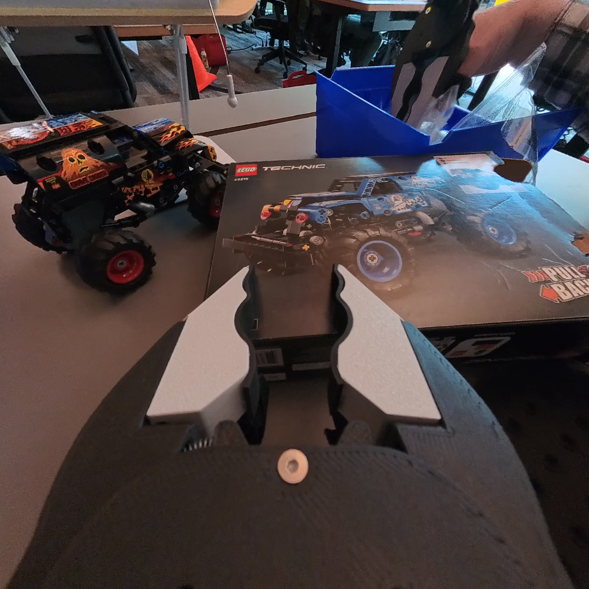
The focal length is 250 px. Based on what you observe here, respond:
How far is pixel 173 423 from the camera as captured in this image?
6.1 centimetres

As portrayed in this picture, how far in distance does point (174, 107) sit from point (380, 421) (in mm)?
642

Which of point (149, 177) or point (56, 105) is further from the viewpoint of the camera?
point (56, 105)

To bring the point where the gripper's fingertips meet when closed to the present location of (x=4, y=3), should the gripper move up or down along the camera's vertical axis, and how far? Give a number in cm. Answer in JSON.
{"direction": "up", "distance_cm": 18.8}

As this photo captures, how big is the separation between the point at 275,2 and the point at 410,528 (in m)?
4.302

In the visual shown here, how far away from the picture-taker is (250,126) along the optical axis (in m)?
0.461

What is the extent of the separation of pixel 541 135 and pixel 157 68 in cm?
423.3

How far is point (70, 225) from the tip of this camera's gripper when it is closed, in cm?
17.4

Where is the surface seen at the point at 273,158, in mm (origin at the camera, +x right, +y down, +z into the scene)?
(-33, -217, 394)

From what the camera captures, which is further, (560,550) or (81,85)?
(81,85)

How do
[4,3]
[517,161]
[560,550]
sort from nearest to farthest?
[560,550]
[4,3]
[517,161]

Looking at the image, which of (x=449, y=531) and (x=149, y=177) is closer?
(x=449, y=531)

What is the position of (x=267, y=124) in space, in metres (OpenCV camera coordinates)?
(-0.053, -0.327, 0.475)

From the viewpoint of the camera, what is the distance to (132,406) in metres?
0.064

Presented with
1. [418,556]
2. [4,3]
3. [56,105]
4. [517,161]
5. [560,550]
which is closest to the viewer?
[418,556]

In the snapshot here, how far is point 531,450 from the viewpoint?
0.504 feet

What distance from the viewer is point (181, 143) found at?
0.763 feet

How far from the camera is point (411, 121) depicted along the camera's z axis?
0.340 meters

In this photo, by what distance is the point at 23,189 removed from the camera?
30.5cm

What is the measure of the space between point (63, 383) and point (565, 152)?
191.6 centimetres

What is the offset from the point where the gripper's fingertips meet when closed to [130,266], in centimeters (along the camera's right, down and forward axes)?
(-14.4, -0.9, 6.6)

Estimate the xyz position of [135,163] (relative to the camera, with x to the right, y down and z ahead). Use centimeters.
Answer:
(-13.1, -10.7, 20.3)

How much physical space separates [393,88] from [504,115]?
16.6 cm

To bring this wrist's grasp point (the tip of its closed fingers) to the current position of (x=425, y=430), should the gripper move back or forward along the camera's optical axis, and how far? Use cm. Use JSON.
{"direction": "back", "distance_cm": 9.3}

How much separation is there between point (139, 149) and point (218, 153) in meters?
0.207

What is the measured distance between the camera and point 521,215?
18.3 cm

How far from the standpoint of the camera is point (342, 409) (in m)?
0.073
